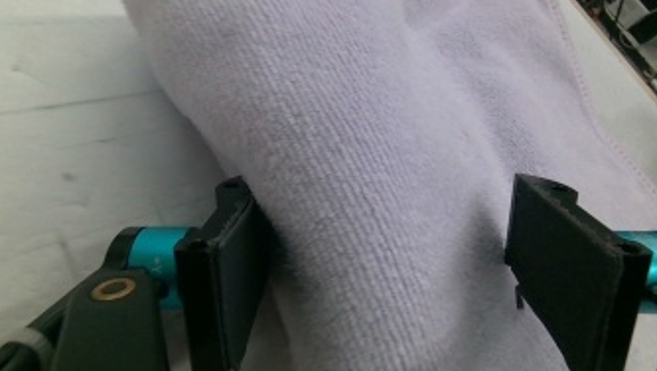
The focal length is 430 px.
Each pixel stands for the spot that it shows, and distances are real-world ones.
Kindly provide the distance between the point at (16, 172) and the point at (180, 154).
Roughly 3.3 cm in a straight line.
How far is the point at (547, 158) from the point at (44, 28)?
About 16.5 cm, straight-line.
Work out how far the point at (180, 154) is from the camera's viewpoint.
11.0 cm from the camera.
